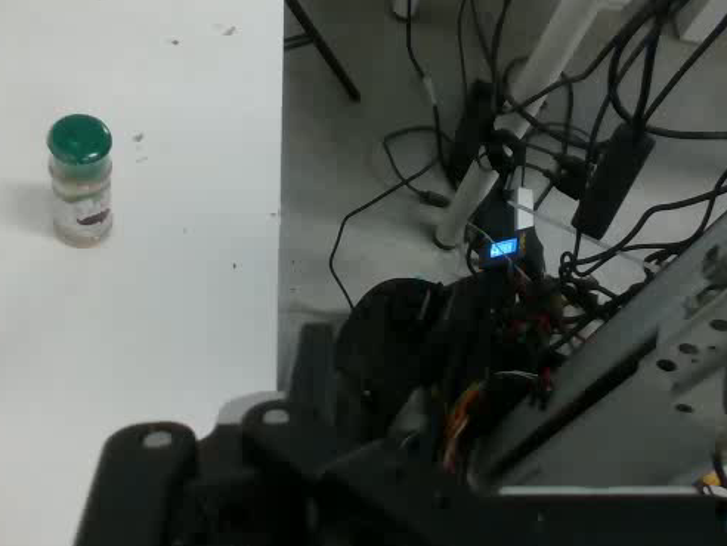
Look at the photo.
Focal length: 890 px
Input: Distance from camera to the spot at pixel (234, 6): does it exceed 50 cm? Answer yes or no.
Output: Yes.
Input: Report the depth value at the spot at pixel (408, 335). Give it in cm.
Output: 109.2 cm.
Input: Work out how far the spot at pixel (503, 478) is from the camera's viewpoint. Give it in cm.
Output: 85.8 cm.
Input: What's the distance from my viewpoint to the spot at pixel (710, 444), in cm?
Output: 61.9 cm.
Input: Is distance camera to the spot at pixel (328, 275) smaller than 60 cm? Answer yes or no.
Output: No.
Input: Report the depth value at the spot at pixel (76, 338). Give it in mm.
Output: 596 mm.
